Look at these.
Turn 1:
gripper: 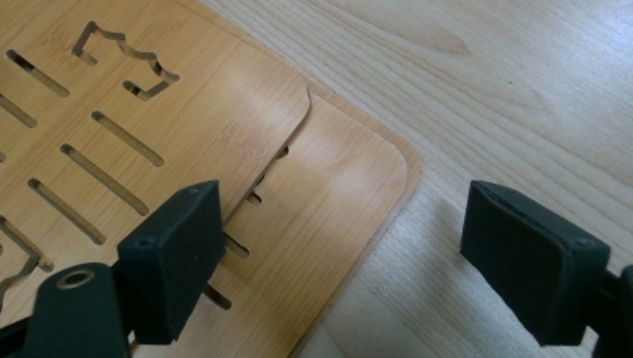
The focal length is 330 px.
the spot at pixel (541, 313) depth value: 6cm
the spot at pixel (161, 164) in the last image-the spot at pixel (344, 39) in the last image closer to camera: the spot at pixel (161, 164) in the last image
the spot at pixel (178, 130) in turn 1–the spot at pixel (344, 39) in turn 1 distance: 7cm
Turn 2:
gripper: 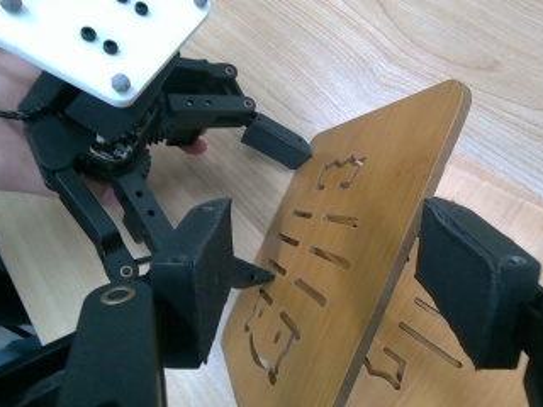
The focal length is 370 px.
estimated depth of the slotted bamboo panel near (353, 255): 12cm
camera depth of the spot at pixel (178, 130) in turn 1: 11cm
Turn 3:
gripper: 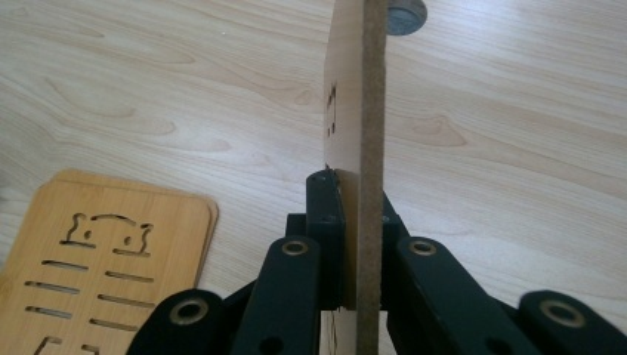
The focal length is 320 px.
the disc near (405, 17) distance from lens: 27cm
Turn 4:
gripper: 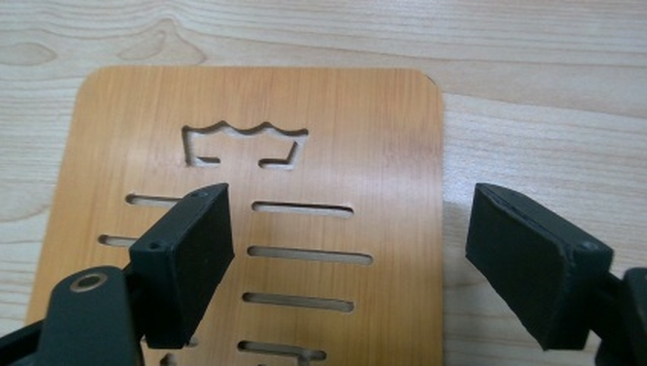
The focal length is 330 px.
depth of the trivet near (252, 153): 12cm
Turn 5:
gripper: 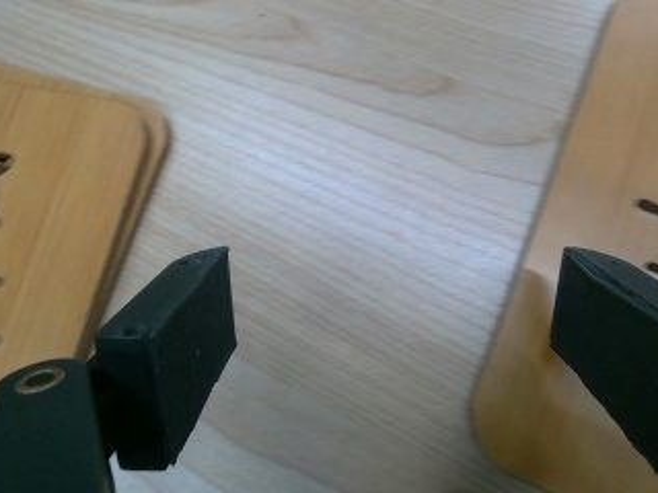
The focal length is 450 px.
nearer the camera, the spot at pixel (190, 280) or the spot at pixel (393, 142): the spot at pixel (190, 280)
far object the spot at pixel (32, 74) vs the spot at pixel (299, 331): the spot at pixel (32, 74)
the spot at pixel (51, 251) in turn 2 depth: 31cm
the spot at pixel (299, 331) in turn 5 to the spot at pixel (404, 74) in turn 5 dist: 8cm
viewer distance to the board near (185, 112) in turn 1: 12cm
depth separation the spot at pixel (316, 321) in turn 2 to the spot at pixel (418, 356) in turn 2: 5cm
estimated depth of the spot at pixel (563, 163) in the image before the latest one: 11cm
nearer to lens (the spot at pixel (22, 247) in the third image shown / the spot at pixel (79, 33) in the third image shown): the spot at pixel (22, 247) in the third image shown
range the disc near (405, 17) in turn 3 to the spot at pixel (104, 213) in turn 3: 29cm
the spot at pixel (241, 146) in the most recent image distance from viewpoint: 13cm
